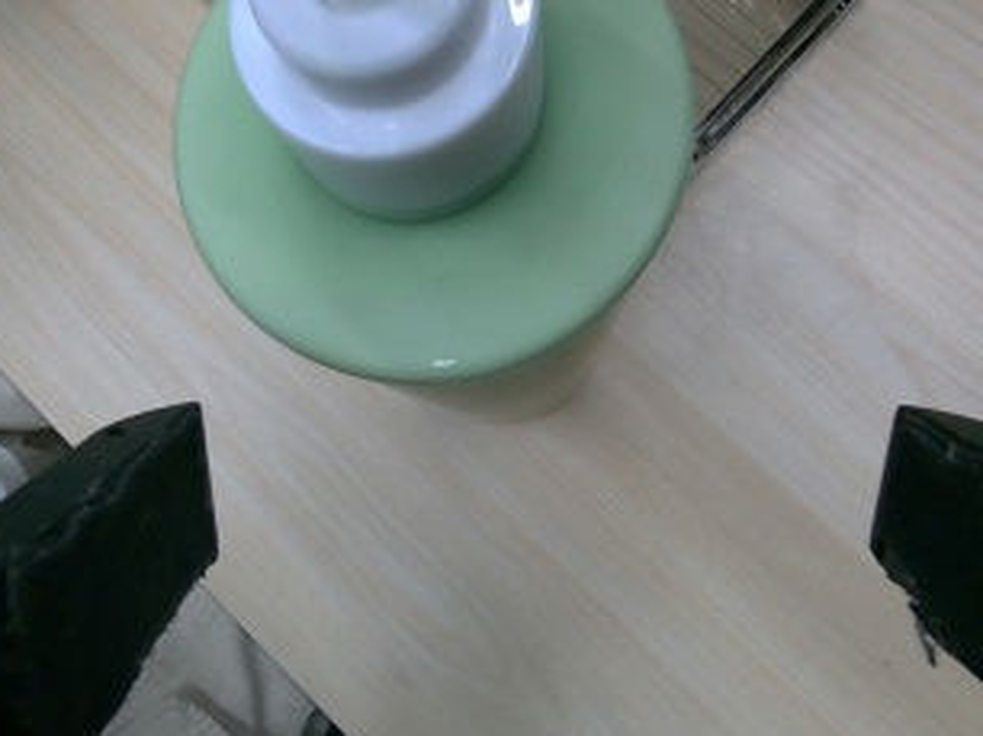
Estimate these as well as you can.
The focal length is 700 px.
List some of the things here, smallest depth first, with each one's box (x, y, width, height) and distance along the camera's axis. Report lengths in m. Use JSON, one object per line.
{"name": "white ceramic cup", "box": [231, 0, 312, 219], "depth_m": 0.076}
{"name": "green ceramic plate", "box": [177, 0, 517, 382], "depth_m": 0.099}

